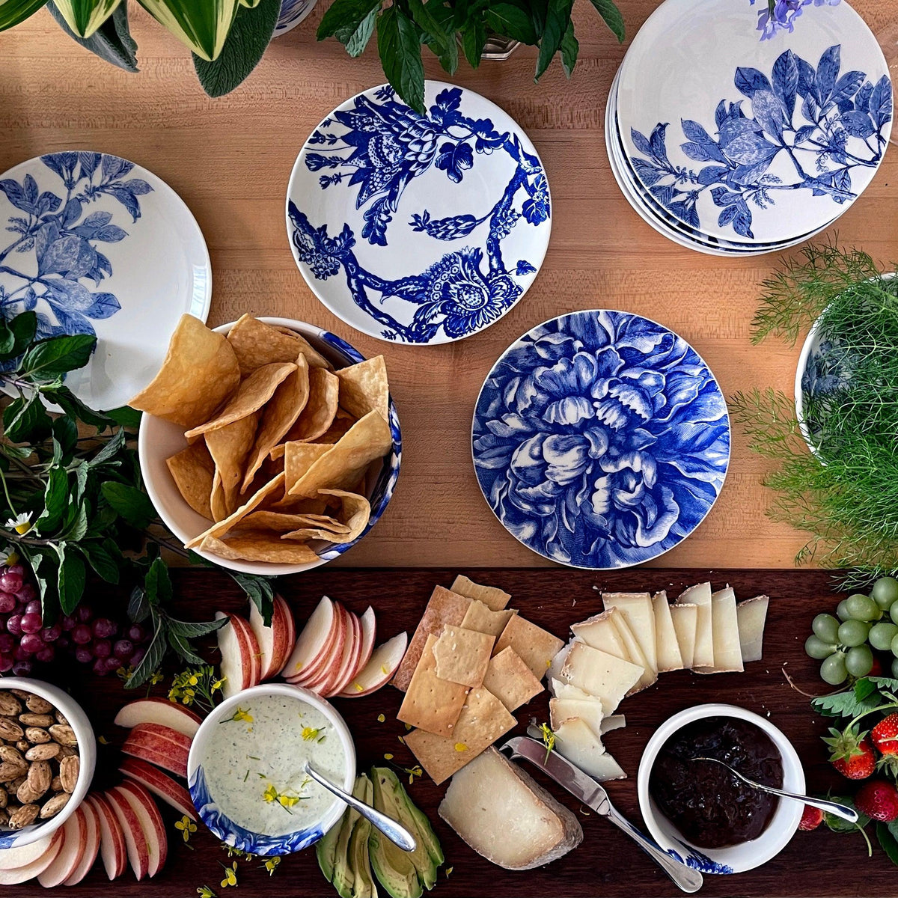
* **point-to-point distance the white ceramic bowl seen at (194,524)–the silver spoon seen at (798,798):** 0.40m.
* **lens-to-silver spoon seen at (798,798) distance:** 0.78m.
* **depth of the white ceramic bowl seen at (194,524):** 0.72m.
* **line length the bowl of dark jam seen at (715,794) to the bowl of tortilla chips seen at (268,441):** 0.35m.
